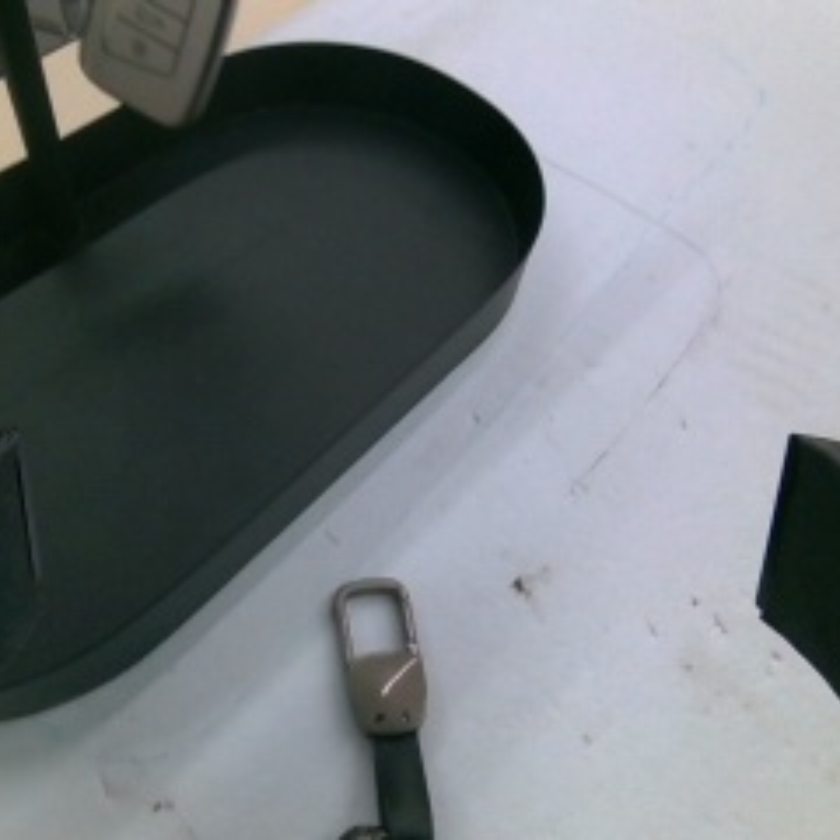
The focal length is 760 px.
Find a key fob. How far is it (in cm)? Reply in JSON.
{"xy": [155, 40], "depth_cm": 20.8}
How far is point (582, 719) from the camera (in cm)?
20.5
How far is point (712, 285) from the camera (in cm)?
29.0
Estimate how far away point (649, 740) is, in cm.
20.3
